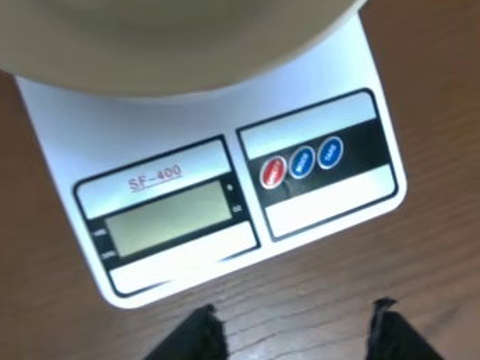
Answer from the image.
Horizontally in the image, which side of the white bowl at pixel (117,10) is the gripper on?
Answer:
Right
Is the gripper to the right or left of the white scale at pixel (210,177) in the image?
Answer:
Right
Against the red button, is the white bowl at pixel (117,10) down or up in the picture?
Answer:
Up
